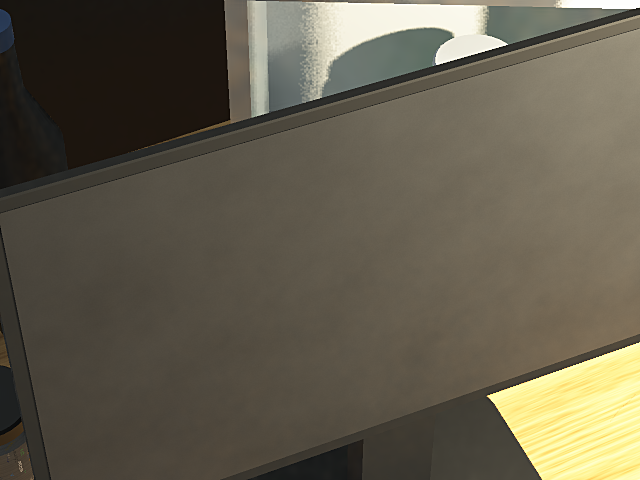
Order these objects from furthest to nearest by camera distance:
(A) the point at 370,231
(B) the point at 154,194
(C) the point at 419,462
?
(C) the point at 419,462
(A) the point at 370,231
(B) the point at 154,194

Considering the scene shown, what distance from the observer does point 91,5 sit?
1.473m

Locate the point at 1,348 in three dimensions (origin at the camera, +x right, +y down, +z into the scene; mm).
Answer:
(-255, 87, 1315)

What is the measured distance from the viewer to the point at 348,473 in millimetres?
1191

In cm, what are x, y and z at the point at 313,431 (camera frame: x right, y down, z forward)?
(-0.4, 12.5, 107.8)

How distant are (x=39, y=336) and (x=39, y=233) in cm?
7.9

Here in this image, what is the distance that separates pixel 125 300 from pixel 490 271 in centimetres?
24.7

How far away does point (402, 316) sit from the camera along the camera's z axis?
103.1 centimetres

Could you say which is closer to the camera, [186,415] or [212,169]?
[212,169]

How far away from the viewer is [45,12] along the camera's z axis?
4.775ft

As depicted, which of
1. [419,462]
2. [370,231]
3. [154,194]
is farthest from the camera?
[419,462]

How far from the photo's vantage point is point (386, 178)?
3.067 ft

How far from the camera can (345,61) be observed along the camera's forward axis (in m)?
1.441

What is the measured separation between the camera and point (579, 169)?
3.286 feet

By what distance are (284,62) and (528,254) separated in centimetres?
46.6

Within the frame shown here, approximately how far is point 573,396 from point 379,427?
236mm

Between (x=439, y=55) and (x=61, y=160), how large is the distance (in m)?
0.329

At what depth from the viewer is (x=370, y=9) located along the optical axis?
1.398 meters

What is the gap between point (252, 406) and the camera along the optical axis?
3.385 ft

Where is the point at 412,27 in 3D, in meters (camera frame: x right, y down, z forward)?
(0.079, -0.182, 1.411)

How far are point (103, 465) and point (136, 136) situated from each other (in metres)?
0.643

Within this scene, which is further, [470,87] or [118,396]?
[118,396]
